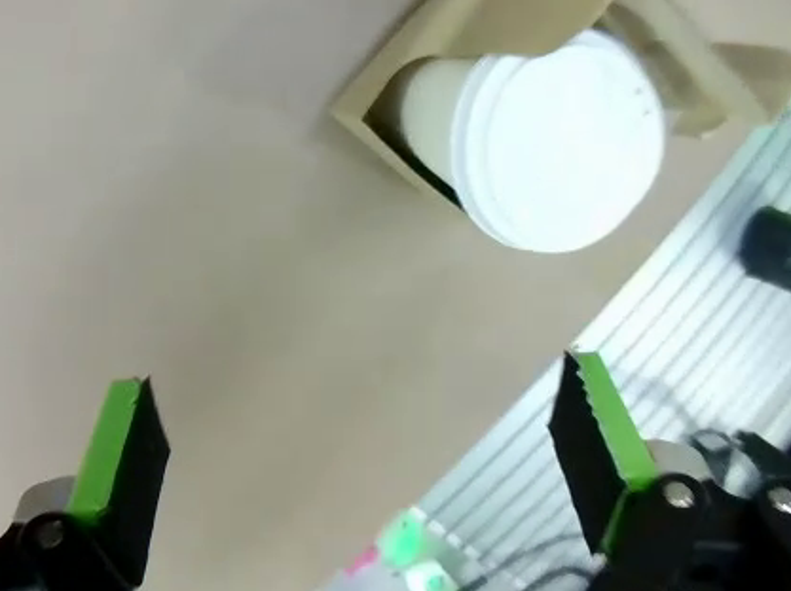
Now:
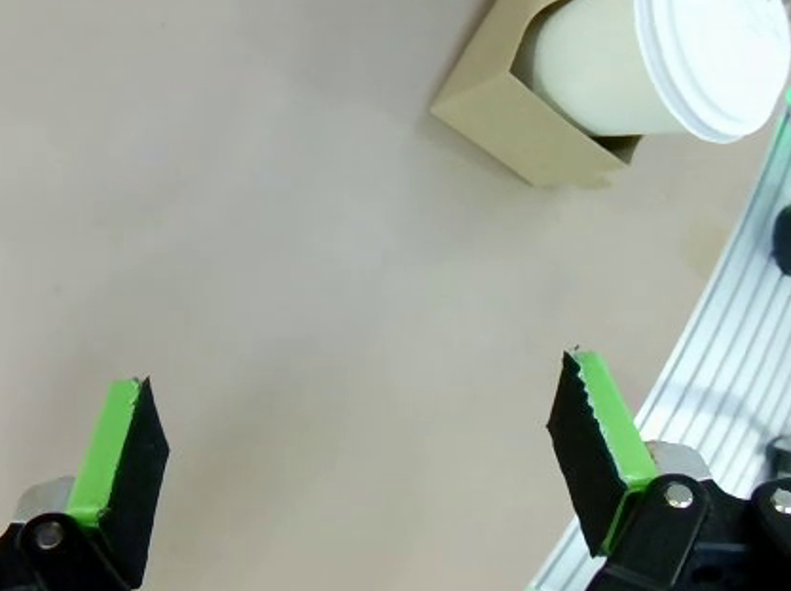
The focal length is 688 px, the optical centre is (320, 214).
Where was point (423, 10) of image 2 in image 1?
[340, 12]
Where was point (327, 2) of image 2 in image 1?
[240, 3]
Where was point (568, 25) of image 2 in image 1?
[428, 85]
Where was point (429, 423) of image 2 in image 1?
[295, 392]
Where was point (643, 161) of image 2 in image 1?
hidden
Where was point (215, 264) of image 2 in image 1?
[115, 240]
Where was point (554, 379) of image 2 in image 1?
[423, 371]
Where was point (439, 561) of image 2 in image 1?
[294, 504]
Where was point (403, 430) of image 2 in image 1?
[270, 395]
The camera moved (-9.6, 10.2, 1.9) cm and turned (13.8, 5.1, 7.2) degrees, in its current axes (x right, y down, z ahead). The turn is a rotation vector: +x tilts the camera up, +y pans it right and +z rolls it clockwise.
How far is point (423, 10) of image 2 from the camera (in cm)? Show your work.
Same point in image 1: (340, 12)
Lens distortion: too large to triangulate
Estimated depth ≈ 39.8 cm
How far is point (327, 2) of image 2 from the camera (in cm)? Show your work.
Same point in image 1: (240, 3)
Lens distortion: too large to triangulate
Estimated depth ≈ 38.4 cm
